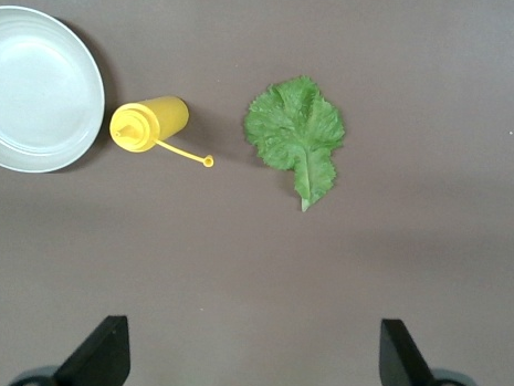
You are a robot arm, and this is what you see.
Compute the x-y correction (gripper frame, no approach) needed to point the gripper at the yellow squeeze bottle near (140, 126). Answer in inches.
4.8 in to the left / 3.0 in up

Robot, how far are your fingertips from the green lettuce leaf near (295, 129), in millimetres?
385 mm

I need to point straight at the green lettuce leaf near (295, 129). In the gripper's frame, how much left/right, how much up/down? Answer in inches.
1.0 in to the right / 2.8 in up

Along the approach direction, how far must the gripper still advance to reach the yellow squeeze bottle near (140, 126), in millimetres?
247 mm

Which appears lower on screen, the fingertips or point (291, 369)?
point (291, 369)

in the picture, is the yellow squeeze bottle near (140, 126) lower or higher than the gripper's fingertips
higher

